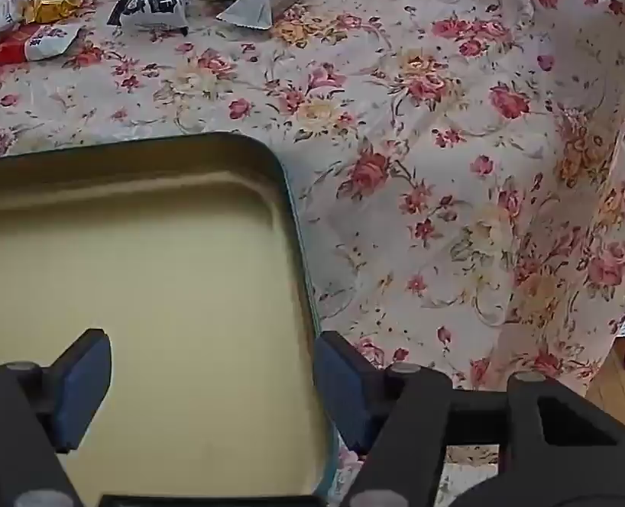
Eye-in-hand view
the spot at pixel (458, 402) depth (m) = 0.092
depth reading for the spot at pixel (15, 79) (m) = 0.348
farther from lens, the spot at pixel (600, 349) or the spot at pixel (467, 24) = spot at pixel (467, 24)
the spot at pixel (575, 205) z distance from camera (m) = 0.348
